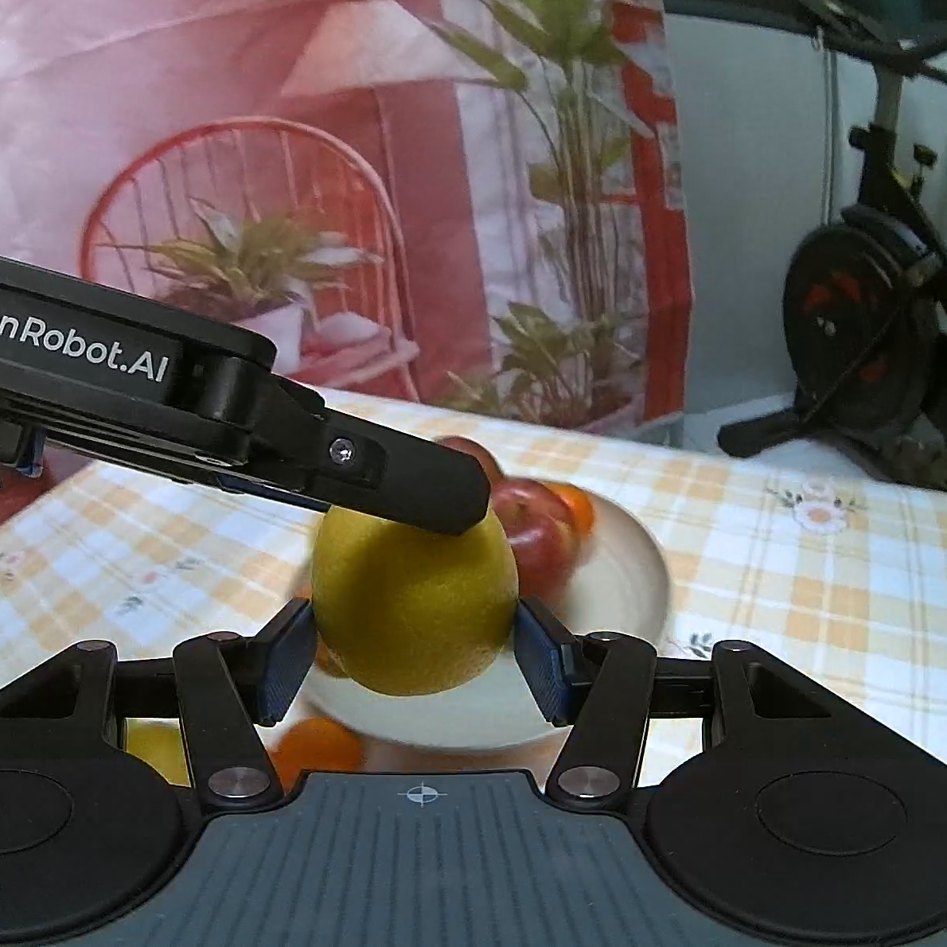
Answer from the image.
1. For an observer way out past the red apple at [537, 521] and the yellow fruit at [413, 610], facing the camera, which would be the foreground object, the red apple or the yellow fruit at [413, 610]?
the red apple
2. Which side of the photo is the beige plate at [621, 586] on, right or left?
right
3. To drag the beige plate at [621, 586] away from the centre of the photo, which way should it be pulled, left or right?
right
